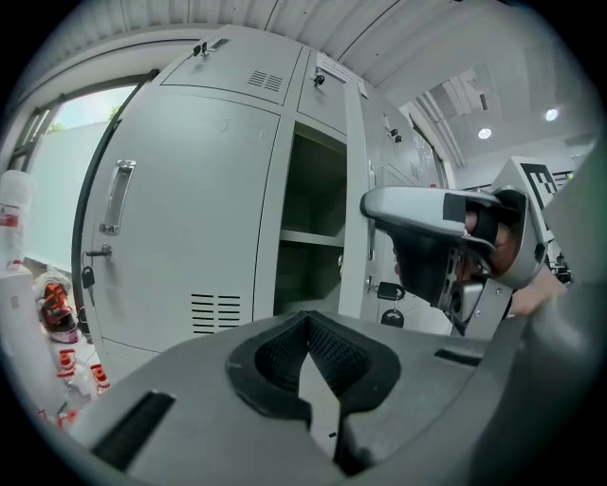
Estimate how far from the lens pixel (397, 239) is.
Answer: 12.4 cm.
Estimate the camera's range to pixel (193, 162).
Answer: 15.6 cm, roughly.
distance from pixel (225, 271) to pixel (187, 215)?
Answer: My estimate is 9.0 cm.
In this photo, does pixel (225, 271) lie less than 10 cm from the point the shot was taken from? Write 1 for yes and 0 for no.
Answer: 0
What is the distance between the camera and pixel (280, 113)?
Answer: Around 21.5 cm.
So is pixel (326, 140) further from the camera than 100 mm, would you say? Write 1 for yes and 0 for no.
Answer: 1
